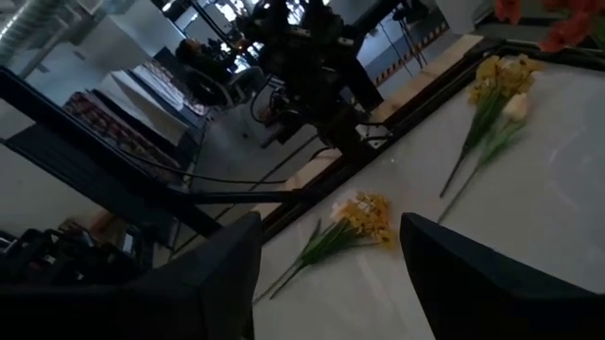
Out of the point at (147, 53) and the point at (327, 188), closest to the camera is the point at (327, 188).
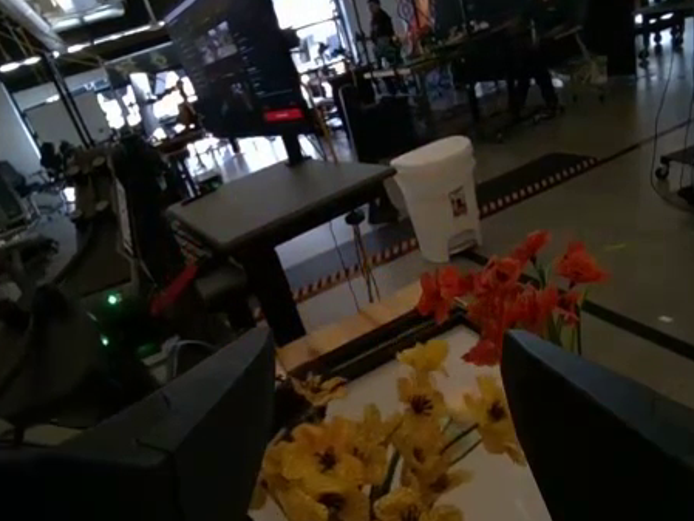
Out of the point at (478, 53) and the point at (209, 201), closest to the camera is the point at (209, 201).
